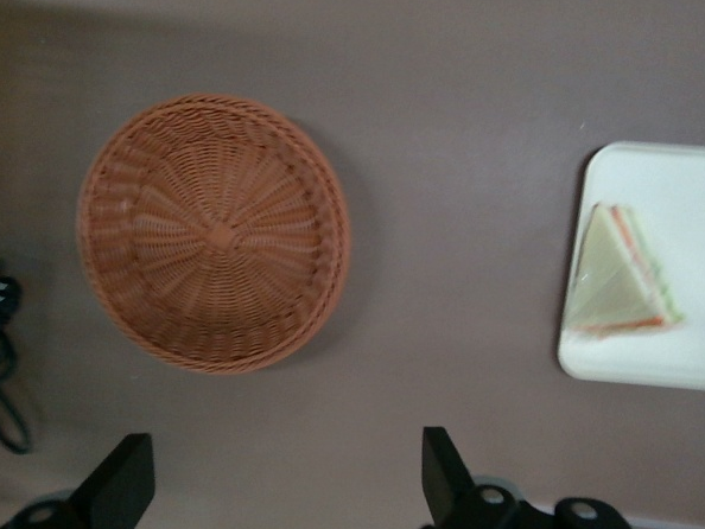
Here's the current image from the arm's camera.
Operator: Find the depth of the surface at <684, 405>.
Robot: The camera sees the surface at <684, 405> at a depth of 533 mm.
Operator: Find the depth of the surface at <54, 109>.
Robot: The camera sees the surface at <54, 109> at a depth of 528 mm.
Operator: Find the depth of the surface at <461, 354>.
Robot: The camera sees the surface at <461, 354> at a depth of 540 mm.
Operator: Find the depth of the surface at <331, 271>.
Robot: The camera sees the surface at <331, 271> at a depth of 477 mm.
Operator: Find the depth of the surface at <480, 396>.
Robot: The camera sees the surface at <480, 396> at a depth of 546 mm.
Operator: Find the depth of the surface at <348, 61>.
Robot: The camera sees the surface at <348, 61> at a depth of 503 mm.
